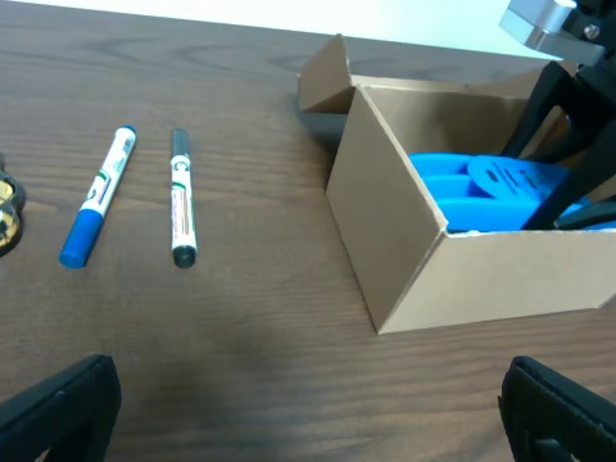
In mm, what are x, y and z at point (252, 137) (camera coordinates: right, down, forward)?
(-52, -86, 386)

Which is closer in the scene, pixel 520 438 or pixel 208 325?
pixel 520 438

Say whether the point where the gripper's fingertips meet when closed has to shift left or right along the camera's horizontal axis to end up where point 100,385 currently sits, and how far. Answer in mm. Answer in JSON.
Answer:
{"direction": "left", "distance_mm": 43}

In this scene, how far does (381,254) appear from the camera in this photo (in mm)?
256

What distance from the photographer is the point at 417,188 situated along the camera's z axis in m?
0.217

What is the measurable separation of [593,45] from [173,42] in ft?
1.410

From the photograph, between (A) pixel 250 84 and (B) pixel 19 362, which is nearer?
(B) pixel 19 362

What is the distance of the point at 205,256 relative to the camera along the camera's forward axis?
0.282m

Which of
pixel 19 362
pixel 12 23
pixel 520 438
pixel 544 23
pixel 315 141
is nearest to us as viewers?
pixel 520 438

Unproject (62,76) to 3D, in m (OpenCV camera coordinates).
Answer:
(-0.234, -0.147, 0.393)

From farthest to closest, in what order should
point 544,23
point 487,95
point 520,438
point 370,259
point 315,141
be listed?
point 315,141
point 487,95
point 370,259
point 544,23
point 520,438

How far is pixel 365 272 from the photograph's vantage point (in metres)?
0.282

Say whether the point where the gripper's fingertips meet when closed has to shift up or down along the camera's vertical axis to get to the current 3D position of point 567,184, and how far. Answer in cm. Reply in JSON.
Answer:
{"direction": "up", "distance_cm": 5.9}

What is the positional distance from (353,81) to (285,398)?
0.214 m

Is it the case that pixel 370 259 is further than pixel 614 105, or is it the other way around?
pixel 370 259

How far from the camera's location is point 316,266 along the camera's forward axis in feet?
0.969

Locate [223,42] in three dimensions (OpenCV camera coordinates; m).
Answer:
(-0.103, -0.230, 0.509)

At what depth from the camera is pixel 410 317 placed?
0.259 metres

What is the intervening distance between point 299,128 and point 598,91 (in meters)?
0.255

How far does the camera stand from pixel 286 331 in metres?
0.255

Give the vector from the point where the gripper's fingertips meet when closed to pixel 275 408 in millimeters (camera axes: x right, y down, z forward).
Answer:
(-16, 61, 126)

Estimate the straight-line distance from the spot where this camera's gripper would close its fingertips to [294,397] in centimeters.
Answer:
14.5

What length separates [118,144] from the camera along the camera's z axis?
320 millimetres

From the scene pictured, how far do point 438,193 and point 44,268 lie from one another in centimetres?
24.0

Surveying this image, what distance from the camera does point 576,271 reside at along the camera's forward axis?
261 mm

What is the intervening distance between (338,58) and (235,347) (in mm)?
219

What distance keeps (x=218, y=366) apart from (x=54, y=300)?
103 millimetres
